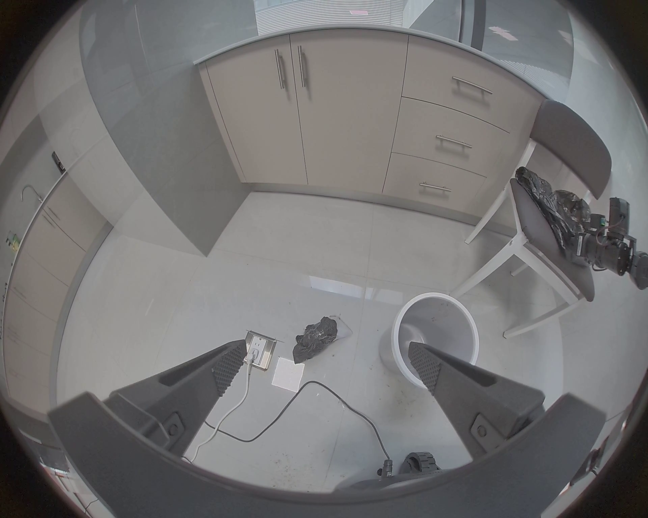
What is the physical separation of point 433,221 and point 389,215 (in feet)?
0.846

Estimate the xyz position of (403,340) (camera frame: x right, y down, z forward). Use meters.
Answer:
(0.283, 0.291, 0.555)

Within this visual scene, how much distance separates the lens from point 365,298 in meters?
0.649

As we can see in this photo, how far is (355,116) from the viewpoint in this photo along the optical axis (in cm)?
52.4

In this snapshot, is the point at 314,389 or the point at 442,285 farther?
the point at 442,285

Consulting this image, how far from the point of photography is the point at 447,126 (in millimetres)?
450

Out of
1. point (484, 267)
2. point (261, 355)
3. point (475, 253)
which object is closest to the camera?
point (484, 267)

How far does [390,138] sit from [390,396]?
924 millimetres

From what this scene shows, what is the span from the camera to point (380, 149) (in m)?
0.613

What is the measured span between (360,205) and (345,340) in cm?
68.8

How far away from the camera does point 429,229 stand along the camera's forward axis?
816mm

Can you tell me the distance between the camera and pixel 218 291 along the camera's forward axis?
68.6 cm

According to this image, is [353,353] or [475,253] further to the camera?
[475,253]

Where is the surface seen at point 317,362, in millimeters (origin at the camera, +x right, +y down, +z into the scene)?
(-22, 350, 535)

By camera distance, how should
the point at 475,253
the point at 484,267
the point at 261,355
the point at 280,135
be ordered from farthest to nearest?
1. the point at 475,253
2. the point at 280,135
3. the point at 261,355
4. the point at 484,267

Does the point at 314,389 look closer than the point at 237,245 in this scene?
Yes

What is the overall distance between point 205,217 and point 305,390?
84.3 cm

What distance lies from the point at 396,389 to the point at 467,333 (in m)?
0.302

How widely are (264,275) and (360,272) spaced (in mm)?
409

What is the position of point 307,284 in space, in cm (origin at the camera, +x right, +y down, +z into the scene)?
(-6.4, 10.2, 69.3)

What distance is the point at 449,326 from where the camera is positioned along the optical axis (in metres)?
0.412

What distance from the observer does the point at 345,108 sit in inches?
19.92

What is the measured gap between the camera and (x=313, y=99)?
1.631 ft
